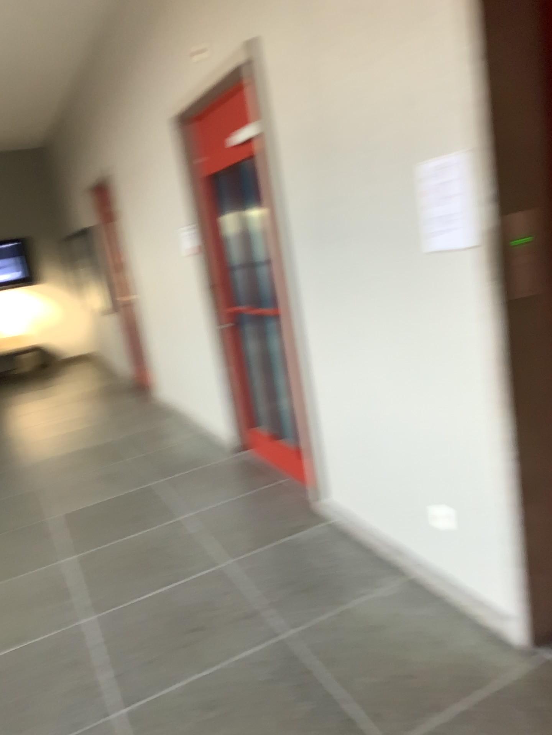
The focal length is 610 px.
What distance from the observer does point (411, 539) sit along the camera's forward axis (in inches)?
108

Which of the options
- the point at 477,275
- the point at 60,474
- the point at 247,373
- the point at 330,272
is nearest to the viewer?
the point at 477,275

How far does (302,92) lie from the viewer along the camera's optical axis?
2691 mm

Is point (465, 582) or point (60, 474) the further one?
point (60, 474)

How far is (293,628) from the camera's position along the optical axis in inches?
96.0

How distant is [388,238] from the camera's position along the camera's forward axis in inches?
93.5

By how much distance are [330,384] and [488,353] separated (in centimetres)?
114

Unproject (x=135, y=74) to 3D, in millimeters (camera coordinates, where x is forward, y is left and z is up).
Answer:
(4918, 1148, 2354)

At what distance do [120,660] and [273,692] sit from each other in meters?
0.68

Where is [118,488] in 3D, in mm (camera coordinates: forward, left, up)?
(4227, 1106, -854)

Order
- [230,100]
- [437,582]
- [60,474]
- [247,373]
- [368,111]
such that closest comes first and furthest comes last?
1. [368,111]
2. [437,582]
3. [230,100]
4. [247,373]
5. [60,474]

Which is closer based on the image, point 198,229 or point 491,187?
point 491,187

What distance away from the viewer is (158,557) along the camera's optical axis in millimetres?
3184

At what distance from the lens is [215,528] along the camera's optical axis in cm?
341

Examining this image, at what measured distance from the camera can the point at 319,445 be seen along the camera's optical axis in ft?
10.9

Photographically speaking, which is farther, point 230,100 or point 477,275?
point 230,100

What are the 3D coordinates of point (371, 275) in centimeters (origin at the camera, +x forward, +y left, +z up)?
(254, -39, 38)

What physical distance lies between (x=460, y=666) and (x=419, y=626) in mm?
250

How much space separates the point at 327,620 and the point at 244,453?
209cm

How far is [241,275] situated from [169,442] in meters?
1.62

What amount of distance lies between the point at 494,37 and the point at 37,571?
3.18 metres

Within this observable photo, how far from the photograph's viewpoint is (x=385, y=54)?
2.14 meters

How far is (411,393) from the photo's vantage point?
2.48 metres
